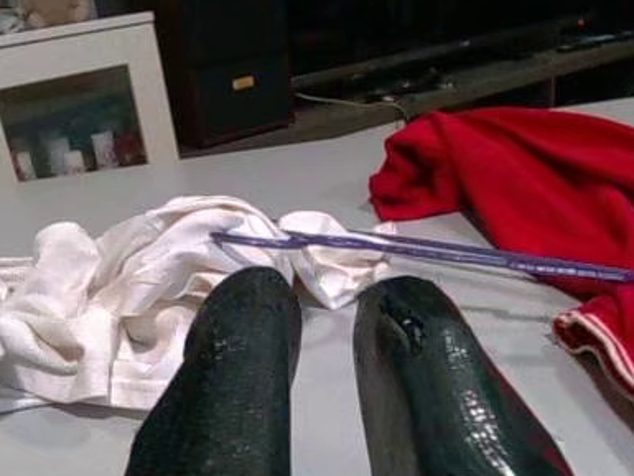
does the point at (590, 371) exceed 6 inches in distance from the camera
Yes
Please determine how far apart the point at (578, 190) and the point at (590, 371) are. No need to be exact.
About 9 inches
closer to camera: the point at (326, 226) or the point at (405, 325)?
The point at (405, 325)
Would you say the point at (61, 162) is behind the point at (116, 277), depth-wise, from the camera's view?
Yes
Using depth, how far is the point at (116, 277) from the point at (61, 162)? No need to be exact.
About 40 inches
